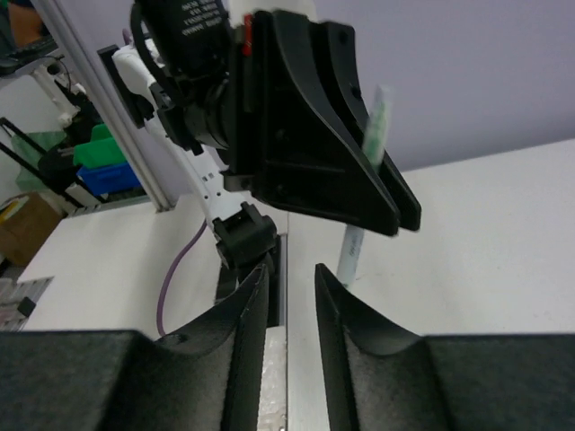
- the surface at x=547, y=325 range from camera: 44.3 cm
- real distance the surface at x=179, y=289 to the surface at x=42, y=16: 50.7 cm
- distance the surface at x=37, y=300 to the surface at x=223, y=257: 45.8 cm
- nearer item, the surface at x=37, y=300 vs the surface at x=429, y=286: The surface at x=429, y=286
